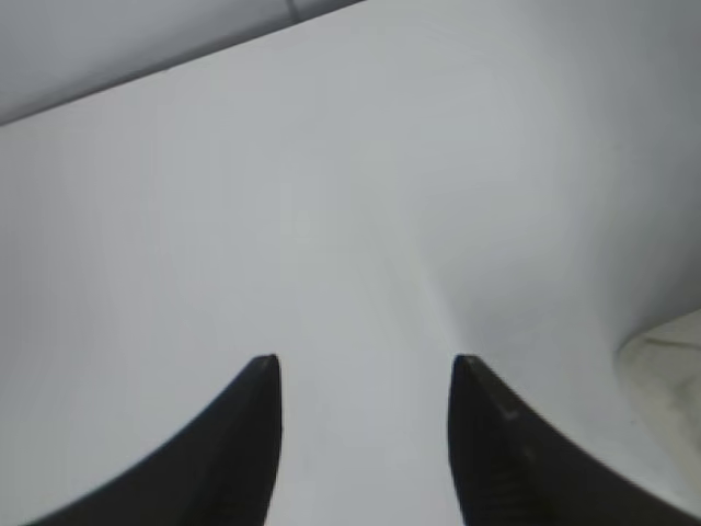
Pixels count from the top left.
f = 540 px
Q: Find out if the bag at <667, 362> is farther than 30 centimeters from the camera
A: yes
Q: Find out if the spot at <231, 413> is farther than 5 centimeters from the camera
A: yes
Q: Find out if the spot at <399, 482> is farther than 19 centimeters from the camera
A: yes
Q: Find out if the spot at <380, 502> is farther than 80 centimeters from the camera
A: no
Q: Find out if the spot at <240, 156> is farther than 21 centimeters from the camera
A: yes
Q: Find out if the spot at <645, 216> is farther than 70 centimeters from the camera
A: no
